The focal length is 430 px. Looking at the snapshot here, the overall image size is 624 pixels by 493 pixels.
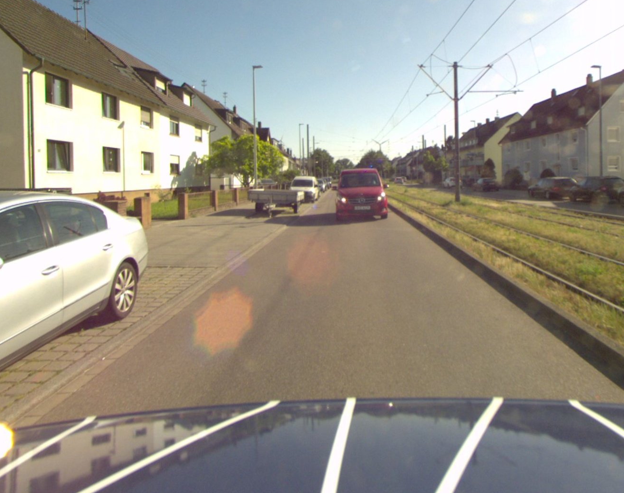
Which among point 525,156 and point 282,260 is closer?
point 282,260

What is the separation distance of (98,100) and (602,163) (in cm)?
4113

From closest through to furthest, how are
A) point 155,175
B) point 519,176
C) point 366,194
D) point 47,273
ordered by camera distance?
point 47,273 < point 366,194 < point 155,175 < point 519,176

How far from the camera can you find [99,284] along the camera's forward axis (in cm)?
470

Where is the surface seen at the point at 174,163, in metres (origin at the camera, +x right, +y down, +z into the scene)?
(-9.40, -5.91, 30.64)

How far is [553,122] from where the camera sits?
45313 mm

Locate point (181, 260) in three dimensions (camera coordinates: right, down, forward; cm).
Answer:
(-265, 22, 950)

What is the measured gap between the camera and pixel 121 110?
23.1 m

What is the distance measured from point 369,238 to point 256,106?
18485 millimetres

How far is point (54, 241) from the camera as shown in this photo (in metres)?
4.55

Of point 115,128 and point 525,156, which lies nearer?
point 115,128

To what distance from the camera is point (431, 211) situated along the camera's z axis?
17802 millimetres

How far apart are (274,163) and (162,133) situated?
30.3ft

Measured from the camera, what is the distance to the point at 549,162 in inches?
1795

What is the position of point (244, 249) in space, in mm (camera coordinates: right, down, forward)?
(-1548, 15, 10649)

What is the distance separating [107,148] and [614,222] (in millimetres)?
22279

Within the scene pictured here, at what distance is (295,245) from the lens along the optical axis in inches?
449

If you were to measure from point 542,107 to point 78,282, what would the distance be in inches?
2416

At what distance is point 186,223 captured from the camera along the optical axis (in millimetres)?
16187

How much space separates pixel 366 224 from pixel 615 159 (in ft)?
119

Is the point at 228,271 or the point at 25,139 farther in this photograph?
the point at 25,139

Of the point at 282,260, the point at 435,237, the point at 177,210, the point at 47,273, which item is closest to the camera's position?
the point at 47,273

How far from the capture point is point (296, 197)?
18.6 metres
